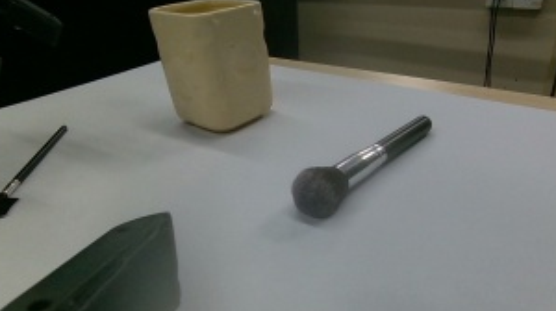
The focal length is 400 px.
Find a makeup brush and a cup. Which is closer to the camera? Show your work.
Makeup brush: at (323, 184), depth: about 25.7 cm
Cup: at (208, 30), depth: about 33.3 cm
Compare the depths: 25.7 < 33.3
Closer: makeup brush
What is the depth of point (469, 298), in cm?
20.3
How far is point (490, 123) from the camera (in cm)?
37.8
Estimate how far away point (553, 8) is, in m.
1.243
